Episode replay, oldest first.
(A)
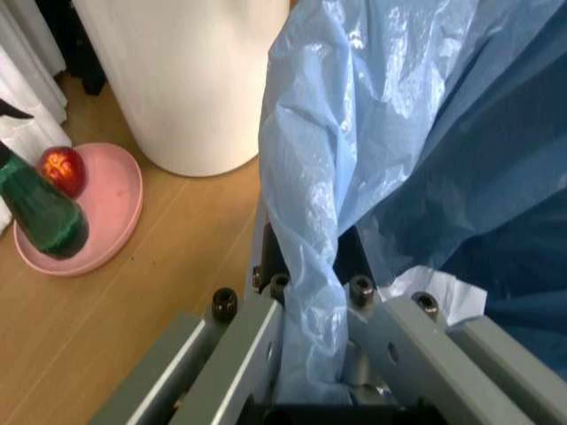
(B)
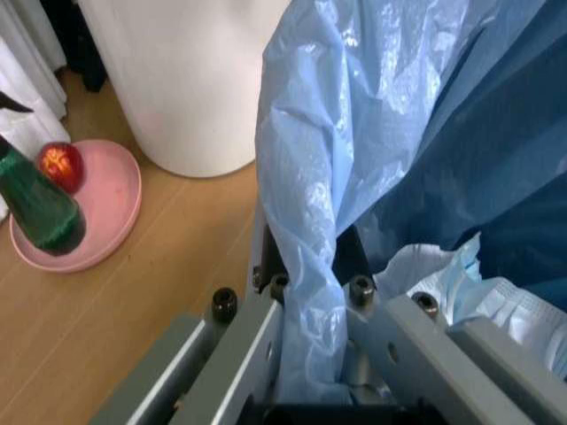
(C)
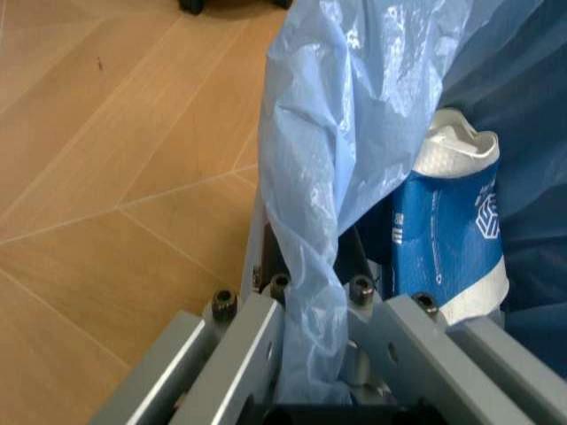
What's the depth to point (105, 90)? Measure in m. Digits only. 0.578
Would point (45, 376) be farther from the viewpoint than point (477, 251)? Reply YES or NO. YES
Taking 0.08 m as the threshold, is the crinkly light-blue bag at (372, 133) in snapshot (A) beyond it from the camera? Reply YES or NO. YES
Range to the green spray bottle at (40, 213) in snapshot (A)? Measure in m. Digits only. 0.429
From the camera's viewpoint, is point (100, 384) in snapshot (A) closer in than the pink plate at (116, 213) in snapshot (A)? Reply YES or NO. YES
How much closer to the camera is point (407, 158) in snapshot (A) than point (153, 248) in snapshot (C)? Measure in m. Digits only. 0.340
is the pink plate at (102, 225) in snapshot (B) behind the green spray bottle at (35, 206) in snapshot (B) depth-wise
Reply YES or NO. YES
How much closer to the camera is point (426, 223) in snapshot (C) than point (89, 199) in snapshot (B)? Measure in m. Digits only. 0.343
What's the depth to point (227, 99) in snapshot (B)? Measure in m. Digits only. 0.466
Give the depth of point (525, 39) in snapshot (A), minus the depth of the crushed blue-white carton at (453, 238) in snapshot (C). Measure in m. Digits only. -0.049
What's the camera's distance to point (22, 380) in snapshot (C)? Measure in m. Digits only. 0.381
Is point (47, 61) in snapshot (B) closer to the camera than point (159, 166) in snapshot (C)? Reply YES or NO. NO
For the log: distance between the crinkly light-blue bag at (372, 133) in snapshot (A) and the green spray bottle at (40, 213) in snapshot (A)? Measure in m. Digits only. 0.509
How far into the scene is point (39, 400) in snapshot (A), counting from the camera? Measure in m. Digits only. 0.414
